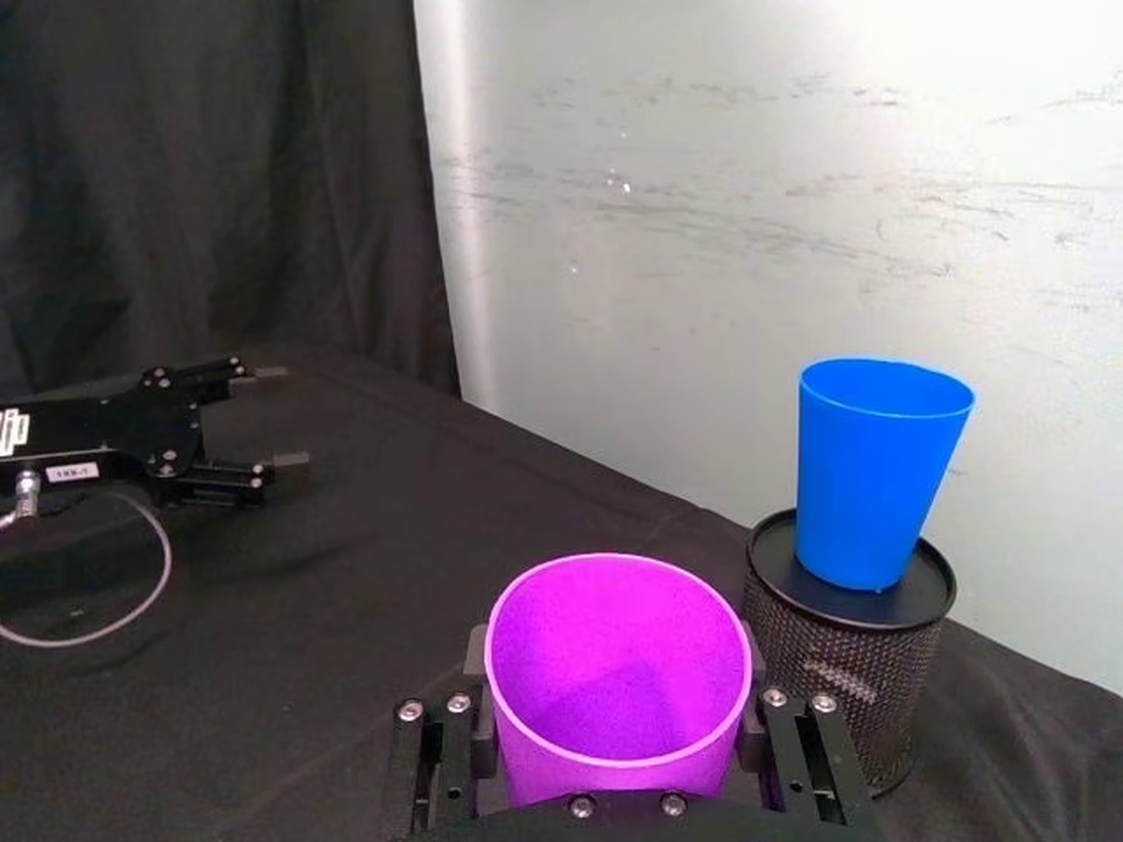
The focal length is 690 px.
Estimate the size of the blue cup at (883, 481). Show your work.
Actual size ≈ 9.3 cm
Endpoints: (882, 588), (886, 362)
Size in pixels = √((886 − 882)² + (588 − 362)²) = 226 px
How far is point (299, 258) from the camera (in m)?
0.888
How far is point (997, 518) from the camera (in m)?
0.637
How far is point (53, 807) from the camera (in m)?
0.294
